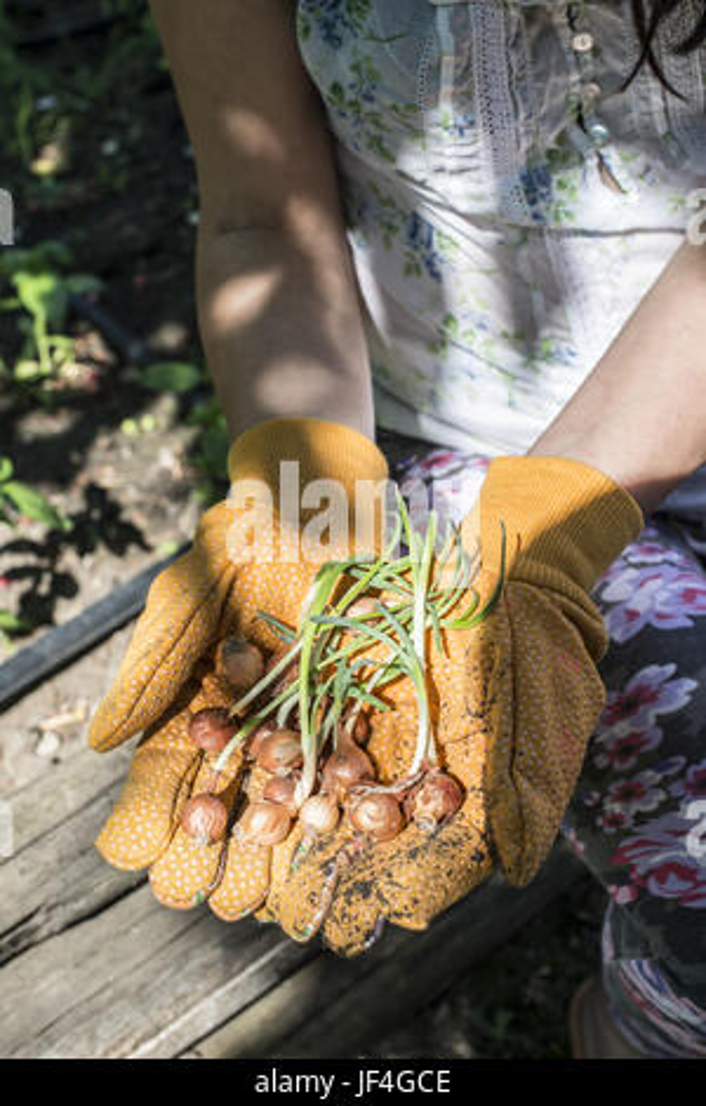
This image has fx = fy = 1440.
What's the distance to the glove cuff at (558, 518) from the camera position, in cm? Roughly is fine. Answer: 62cm
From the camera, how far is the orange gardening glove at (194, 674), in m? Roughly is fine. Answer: 0.65m
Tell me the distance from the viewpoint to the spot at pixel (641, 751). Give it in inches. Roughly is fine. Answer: 25in
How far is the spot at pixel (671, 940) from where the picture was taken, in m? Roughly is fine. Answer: 0.65m
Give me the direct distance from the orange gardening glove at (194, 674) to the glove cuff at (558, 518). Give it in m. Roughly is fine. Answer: 0.18m
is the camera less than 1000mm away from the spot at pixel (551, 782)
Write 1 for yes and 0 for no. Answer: 1
